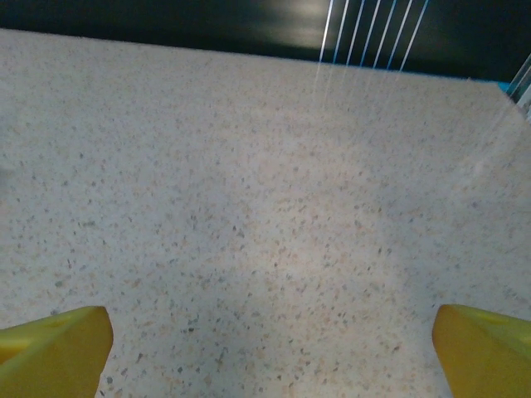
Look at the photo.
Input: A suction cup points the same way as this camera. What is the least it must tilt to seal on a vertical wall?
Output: approx. 46°
